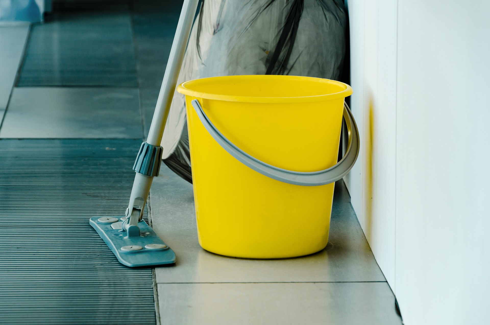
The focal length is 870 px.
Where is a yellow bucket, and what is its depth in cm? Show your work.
Position in the image: (265, 162)
Edge pixels: (257, 257), (272, 76)
Size in pixels = √((272 - 257)² + (257 - 76)²) = 182 px
Actual size ≈ 29.9 cm
Distance from the camera = focal length × actual size / size in pixels = 870 × 29.9 / 182 = 142.9 cm
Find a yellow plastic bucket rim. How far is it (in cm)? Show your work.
Position in the image: (234, 98)
Edge pixels: (177, 89), (352, 91)
Size in pixels = √((352 - 177)² + (91 - 89)²) = 175 px
Actual size ≈ 28.2 cm
Distance from the camera = focal length × actual size / size in pixels = 870 × 28.2 / 175 = 140.2 cm
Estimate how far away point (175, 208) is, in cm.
172.2
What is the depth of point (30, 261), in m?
1.456
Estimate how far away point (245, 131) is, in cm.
139.8
